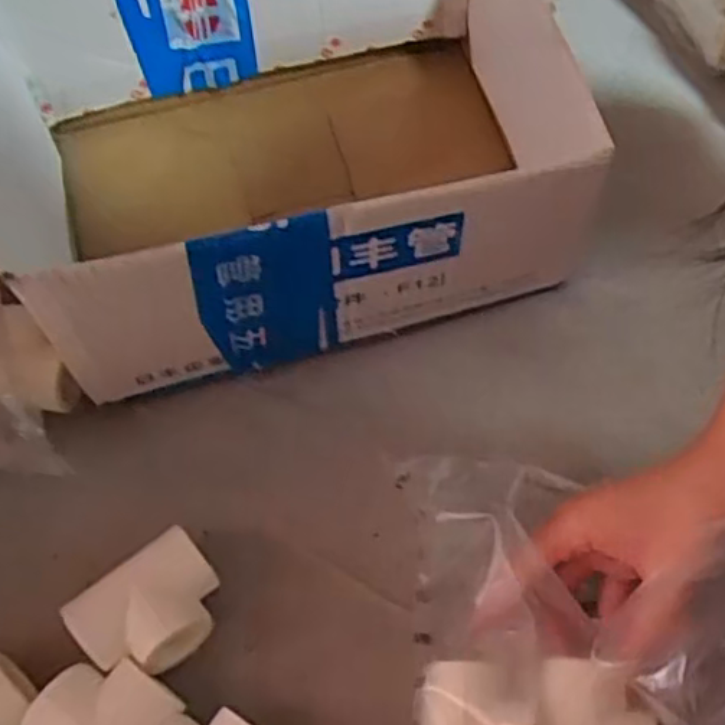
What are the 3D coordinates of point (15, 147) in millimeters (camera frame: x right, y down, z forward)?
(-182, -113, 477)

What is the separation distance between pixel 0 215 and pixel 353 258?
0.162 meters

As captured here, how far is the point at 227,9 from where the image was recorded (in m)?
0.509

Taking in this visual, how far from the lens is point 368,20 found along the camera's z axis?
0.538m

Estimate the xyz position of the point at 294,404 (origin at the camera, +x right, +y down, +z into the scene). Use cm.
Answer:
(-3.6, 2.3, 48.0)

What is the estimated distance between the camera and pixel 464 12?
54.3cm

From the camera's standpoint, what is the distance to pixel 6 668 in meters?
0.397

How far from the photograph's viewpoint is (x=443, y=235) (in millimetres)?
417

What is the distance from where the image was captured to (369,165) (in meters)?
0.563

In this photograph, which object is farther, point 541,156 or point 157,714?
point 541,156

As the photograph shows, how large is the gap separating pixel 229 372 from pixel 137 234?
0.424 feet

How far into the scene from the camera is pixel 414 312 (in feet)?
1.560

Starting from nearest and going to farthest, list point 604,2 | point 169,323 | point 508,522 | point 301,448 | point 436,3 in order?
point 508,522 < point 169,323 < point 301,448 < point 436,3 < point 604,2

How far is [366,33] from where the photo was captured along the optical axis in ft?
1.793

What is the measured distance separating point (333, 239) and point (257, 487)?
0.143 m

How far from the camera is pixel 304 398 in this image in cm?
48.2

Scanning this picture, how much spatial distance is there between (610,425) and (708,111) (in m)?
0.239

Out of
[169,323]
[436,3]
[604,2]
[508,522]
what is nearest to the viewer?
[508,522]

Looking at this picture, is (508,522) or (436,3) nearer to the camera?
(508,522)

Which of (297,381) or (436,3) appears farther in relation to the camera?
(436,3)

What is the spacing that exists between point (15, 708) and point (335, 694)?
0.137 meters

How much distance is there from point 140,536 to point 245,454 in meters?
0.065

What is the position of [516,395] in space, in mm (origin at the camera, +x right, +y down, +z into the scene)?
(86, 19, 487)
